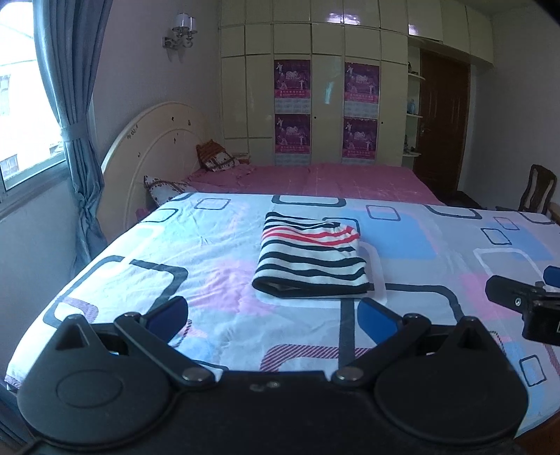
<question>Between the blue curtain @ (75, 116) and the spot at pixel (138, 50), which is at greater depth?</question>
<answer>spot at pixel (138, 50)</answer>
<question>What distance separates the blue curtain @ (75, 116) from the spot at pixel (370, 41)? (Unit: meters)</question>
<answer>2.7</answer>
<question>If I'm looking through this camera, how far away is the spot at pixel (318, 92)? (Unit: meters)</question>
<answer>2.4</answer>
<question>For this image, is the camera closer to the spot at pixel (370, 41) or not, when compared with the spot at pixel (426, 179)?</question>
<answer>yes</answer>
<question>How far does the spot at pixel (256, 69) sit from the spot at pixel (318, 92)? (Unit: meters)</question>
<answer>0.7</answer>
